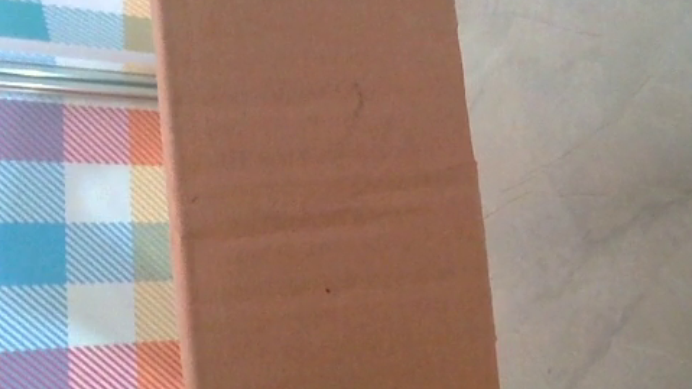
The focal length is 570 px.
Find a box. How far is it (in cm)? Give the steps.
Position in the image: (337, 291)
Edge pixels: (176, 289), (487, 261)
Size in pixels = √((487 - 176)² + (289 - 261)²) = 312 px
Actual size ≈ 4.1 cm
Distance = focal length × actual size / size in pixels = 570 × 4.1 / 312 = 7.5 cm
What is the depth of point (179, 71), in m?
0.07
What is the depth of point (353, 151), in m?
0.07
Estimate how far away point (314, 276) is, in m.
0.07
